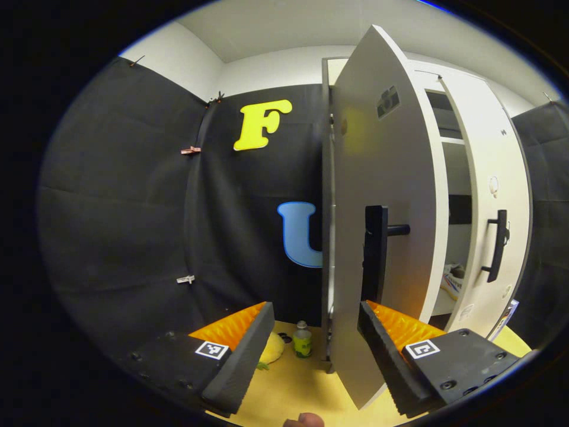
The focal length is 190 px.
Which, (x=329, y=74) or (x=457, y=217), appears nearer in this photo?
(x=329, y=74)

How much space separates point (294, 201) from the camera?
0.78m

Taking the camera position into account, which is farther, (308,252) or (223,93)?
(223,93)

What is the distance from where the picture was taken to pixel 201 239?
2.831 ft

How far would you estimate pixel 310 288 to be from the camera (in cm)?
75.6

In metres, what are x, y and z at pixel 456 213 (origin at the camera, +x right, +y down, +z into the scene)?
(0.583, -0.001, 0.453)

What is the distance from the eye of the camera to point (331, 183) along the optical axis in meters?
0.36

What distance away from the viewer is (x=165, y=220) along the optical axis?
0.73 m

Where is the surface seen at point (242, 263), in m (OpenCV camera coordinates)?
(-0.198, 0.255, 0.832)

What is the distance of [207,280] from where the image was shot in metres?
0.85

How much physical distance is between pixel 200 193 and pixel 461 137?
3.864ft

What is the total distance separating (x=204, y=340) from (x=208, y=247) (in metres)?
0.86

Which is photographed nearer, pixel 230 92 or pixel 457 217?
pixel 457 217

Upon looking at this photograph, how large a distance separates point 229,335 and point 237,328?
0.01 m

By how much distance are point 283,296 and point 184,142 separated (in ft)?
3.22

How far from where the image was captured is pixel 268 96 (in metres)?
0.84

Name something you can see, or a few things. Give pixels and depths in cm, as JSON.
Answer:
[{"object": "shoe", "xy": [454, 279], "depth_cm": 30.3}]

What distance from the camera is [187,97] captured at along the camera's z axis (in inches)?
30.25
